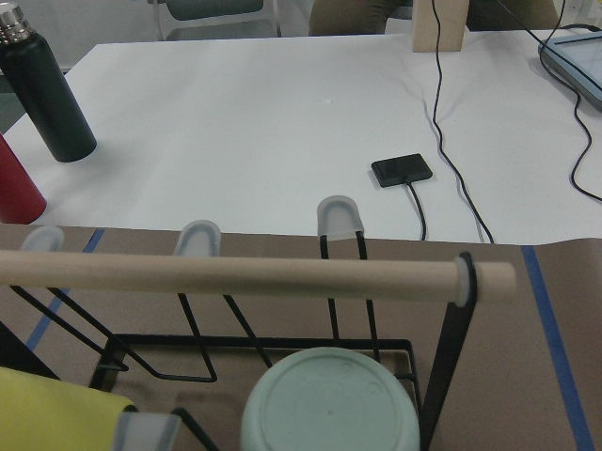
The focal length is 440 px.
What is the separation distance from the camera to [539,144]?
2.096 feet

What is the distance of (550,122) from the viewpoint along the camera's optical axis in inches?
26.48

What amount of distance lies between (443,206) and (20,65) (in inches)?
23.50

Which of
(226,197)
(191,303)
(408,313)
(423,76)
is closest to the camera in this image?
(408,313)

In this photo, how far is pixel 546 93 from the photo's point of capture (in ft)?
2.392

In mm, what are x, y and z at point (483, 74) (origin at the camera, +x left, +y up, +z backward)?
(-329, 277, -789)

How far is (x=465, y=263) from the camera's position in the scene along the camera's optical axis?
0.494ft

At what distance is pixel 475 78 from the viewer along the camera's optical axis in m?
0.781

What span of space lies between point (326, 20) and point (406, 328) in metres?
0.869

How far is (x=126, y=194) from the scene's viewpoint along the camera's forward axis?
636mm

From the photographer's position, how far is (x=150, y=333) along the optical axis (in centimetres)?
34.8

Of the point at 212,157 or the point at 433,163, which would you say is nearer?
the point at 433,163

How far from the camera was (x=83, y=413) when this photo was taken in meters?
0.177

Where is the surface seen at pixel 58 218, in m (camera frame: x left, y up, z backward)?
(0.340, 0.012, -0.613)

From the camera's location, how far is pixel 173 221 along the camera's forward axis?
589 mm

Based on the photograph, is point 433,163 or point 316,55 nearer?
point 433,163

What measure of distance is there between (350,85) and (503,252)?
1.694 ft

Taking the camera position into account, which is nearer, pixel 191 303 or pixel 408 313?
pixel 408 313

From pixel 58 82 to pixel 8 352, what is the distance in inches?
20.83

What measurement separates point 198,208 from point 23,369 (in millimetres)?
375

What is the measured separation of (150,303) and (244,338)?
0.315 ft

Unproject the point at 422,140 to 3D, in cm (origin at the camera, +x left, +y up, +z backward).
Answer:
(-18.6, 13.3, -66.7)

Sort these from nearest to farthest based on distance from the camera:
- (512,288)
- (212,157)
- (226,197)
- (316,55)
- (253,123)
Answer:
(512,288) → (226,197) → (212,157) → (253,123) → (316,55)
